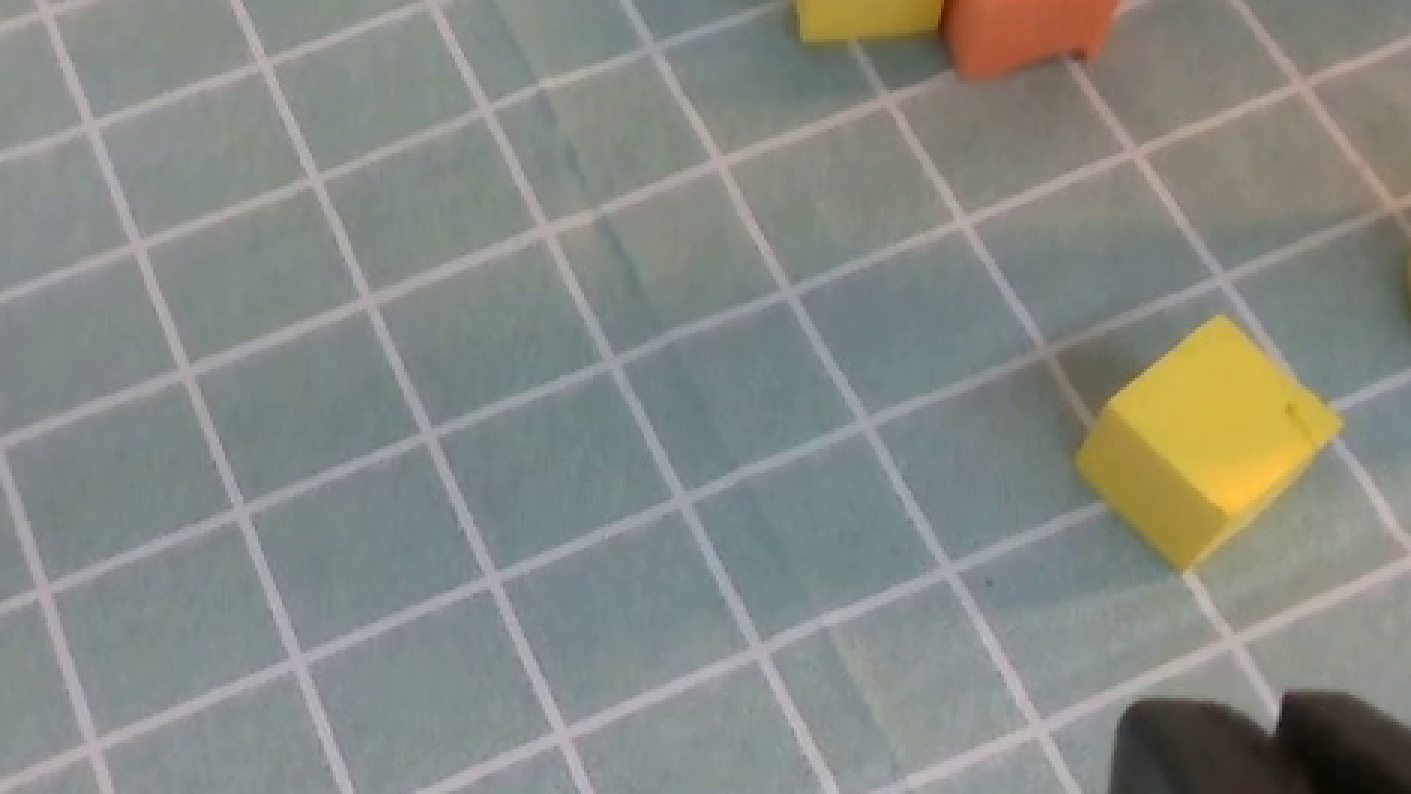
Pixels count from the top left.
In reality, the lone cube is 4.7 centimetres wide.
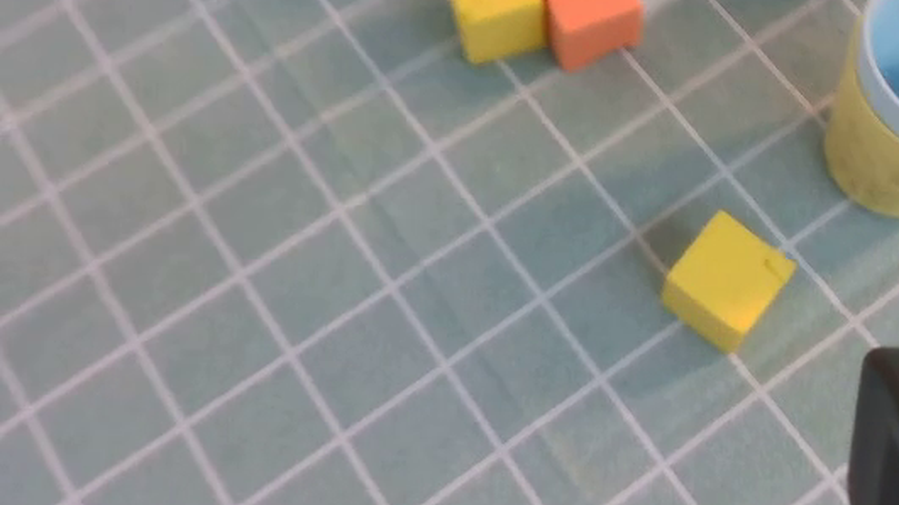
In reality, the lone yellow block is 3.6 centimetres wide.
